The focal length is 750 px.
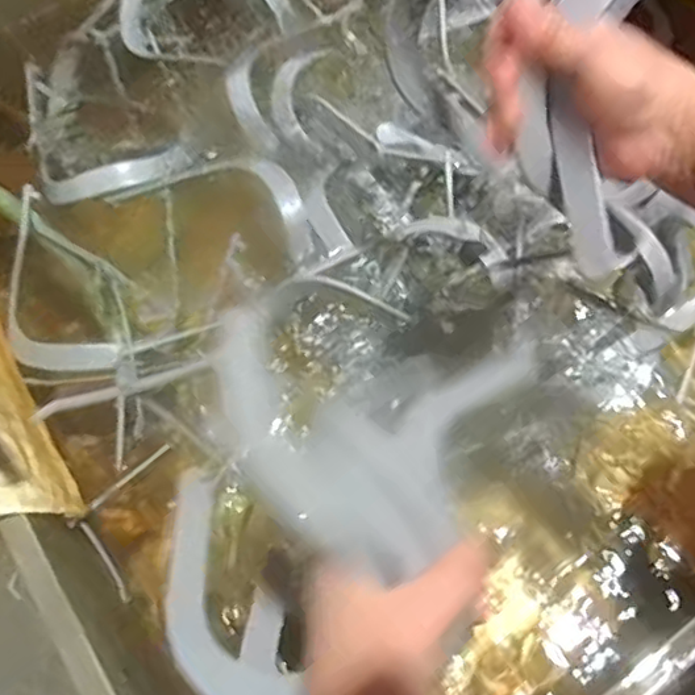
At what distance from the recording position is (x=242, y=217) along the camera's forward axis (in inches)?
34.18

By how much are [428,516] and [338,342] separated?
0.342m

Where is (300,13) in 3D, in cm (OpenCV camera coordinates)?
(-5.0, -36.7, 84.9)

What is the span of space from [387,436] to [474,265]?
1.083 feet

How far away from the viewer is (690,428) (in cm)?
62.0

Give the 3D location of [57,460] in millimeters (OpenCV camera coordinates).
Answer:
(-244, 96, 653)

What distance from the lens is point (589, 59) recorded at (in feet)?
1.216

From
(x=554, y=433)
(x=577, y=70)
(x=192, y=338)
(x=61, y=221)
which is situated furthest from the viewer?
(x=61, y=221)

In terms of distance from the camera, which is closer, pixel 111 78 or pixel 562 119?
pixel 562 119

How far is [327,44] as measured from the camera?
0.823 meters

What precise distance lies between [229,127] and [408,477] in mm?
547

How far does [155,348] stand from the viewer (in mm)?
713

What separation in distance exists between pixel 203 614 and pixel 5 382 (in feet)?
1.142

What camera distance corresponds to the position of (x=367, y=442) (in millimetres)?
375

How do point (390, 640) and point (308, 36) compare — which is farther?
point (308, 36)

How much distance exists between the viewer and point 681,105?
359 millimetres

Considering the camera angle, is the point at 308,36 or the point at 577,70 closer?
the point at 577,70

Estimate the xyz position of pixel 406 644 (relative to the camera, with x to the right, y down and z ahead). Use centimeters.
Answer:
(2.5, 12.7, 31.8)

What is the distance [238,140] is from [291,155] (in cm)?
6.4

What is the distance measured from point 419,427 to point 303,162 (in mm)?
439

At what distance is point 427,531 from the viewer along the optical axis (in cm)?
34.3

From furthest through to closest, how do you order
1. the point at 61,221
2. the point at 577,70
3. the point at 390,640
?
the point at 61,221, the point at 577,70, the point at 390,640

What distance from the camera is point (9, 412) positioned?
65.3 cm
